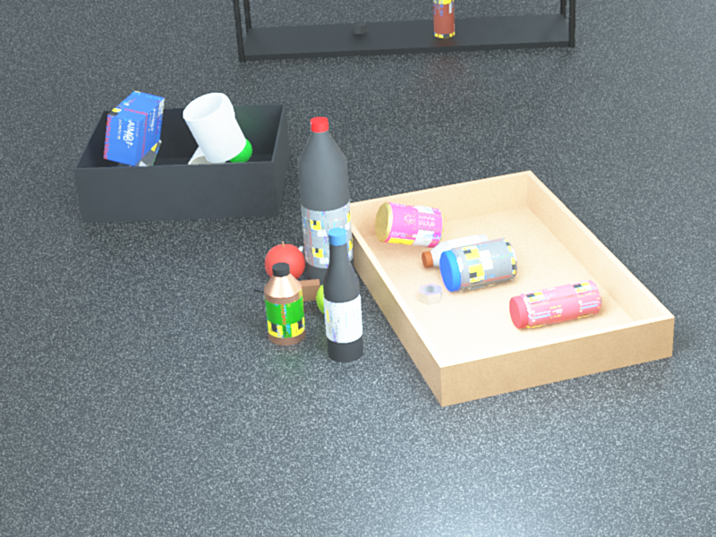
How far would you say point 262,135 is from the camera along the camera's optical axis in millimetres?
3068

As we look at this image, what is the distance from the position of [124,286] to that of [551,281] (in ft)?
2.579

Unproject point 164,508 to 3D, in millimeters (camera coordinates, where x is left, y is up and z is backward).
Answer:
(280, -347, -2033)

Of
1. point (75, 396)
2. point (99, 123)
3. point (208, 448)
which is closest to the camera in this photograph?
point (208, 448)

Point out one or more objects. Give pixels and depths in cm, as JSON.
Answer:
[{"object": "block", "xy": [310, 289], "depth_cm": 251.8}, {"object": "box", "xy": [133, 128], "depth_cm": 282.1}]

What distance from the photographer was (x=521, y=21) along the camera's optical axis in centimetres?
371.6

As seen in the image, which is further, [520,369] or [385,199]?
[385,199]

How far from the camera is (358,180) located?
2.957 meters

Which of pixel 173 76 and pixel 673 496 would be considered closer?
pixel 673 496

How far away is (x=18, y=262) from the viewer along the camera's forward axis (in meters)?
2.719

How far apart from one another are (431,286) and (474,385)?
33.1 cm

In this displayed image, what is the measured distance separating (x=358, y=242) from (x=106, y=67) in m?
1.336

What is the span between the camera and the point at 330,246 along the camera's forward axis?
89.05 inches

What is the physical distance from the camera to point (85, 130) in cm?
327.4

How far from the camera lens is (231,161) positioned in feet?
9.843

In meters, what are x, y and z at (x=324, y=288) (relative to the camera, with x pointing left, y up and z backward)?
(0.055, -0.033, -2.294)

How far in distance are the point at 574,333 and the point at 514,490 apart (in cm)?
43.4

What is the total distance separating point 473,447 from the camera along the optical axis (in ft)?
6.953
